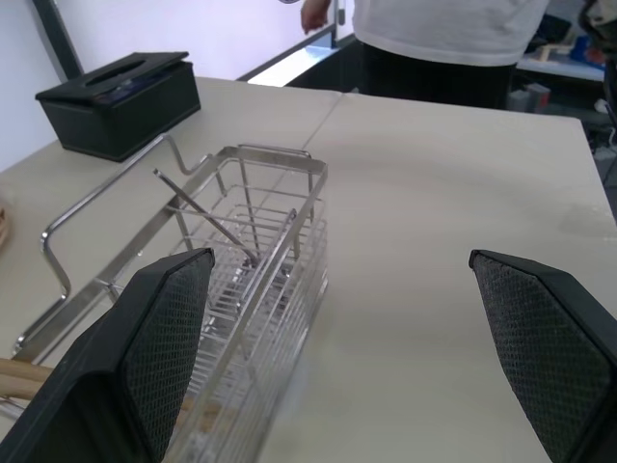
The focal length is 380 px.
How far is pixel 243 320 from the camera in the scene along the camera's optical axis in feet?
0.576

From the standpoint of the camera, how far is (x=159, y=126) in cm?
60.8

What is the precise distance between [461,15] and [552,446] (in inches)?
31.75

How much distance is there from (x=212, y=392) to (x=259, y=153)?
170 millimetres

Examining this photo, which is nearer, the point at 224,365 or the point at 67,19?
the point at 224,365

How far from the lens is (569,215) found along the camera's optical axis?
41.8cm

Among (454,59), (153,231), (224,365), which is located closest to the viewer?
(224,365)

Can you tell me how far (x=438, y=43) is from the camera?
73.6 centimetres

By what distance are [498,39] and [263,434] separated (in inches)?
30.95

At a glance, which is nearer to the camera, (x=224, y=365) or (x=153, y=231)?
(x=224, y=365)

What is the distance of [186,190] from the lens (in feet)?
0.818

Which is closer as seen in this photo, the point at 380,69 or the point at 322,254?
the point at 322,254

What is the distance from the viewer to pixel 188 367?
0.082m

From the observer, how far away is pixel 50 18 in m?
0.775

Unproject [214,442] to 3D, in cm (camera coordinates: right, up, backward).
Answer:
(-5.3, -11.8, -21.4)

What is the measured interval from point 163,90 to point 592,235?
60.9 cm

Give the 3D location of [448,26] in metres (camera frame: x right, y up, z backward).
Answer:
(0.266, 0.394, -0.713)

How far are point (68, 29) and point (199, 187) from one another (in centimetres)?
85.0

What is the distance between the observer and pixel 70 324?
0.203m

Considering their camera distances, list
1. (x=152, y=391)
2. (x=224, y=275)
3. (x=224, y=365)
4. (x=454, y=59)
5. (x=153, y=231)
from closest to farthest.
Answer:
(x=152, y=391), (x=224, y=365), (x=153, y=231), (x=224, y=275), (x=454, y=59)

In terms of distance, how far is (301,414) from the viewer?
26.8cm

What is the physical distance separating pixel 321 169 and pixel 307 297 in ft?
0.342

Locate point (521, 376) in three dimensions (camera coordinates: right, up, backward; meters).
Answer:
(0.045, -0.030, -0.080)
